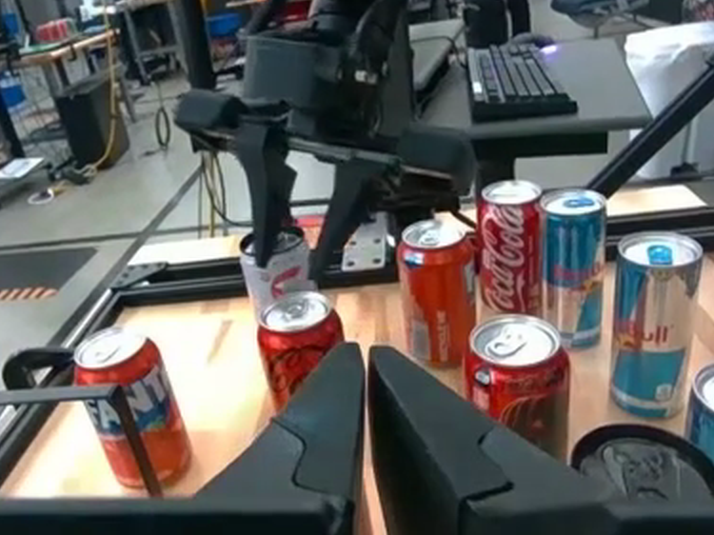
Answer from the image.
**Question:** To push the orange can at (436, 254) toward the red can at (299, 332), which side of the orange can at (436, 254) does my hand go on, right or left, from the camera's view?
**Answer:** Right

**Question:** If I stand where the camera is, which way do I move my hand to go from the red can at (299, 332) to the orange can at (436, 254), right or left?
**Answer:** Right

